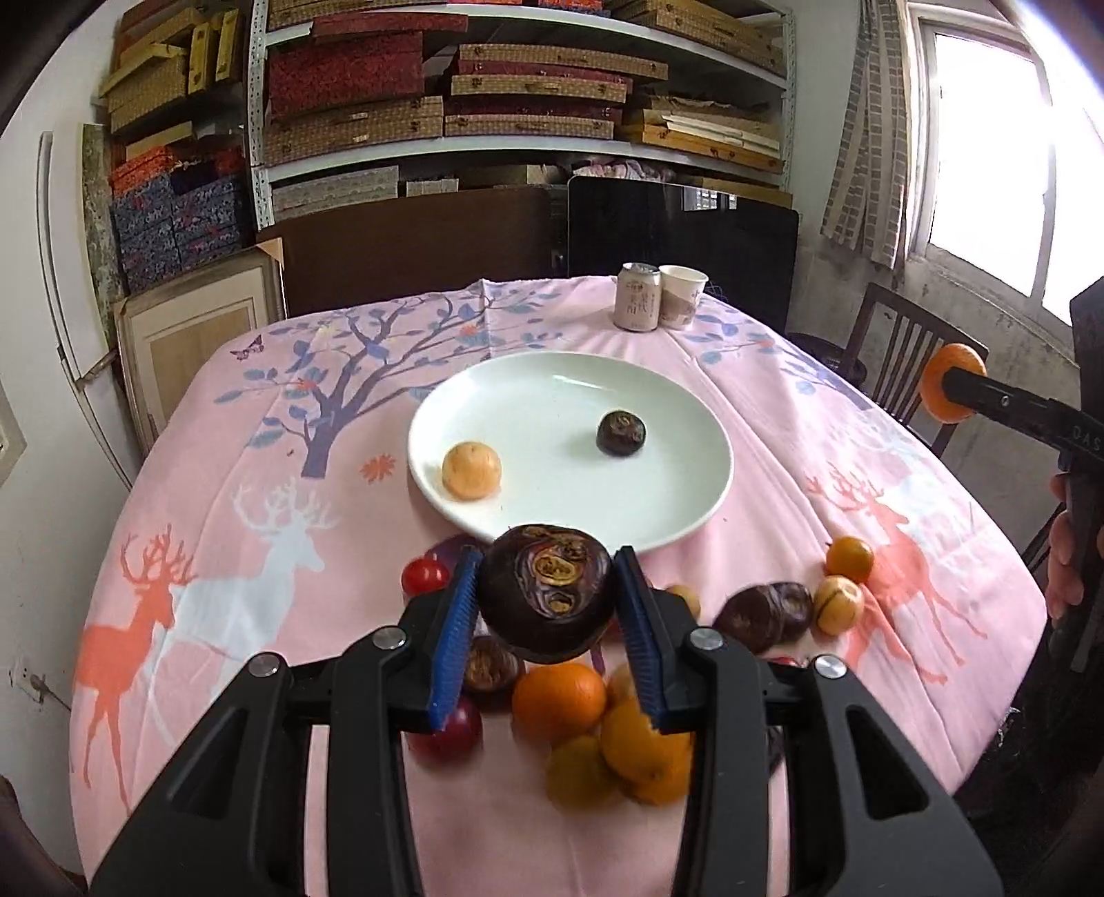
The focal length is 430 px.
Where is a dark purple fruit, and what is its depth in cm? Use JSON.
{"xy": [546, 599], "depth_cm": 10.1}
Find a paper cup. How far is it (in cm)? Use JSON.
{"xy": [682, 296], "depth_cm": 55.5}
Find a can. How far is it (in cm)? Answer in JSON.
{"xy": [635, 296], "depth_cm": 54.7}
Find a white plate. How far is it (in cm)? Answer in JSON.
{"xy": [677, 497], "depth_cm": 31.2}
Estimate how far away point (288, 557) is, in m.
0.257
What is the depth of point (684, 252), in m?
1.254
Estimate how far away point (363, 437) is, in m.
0.371
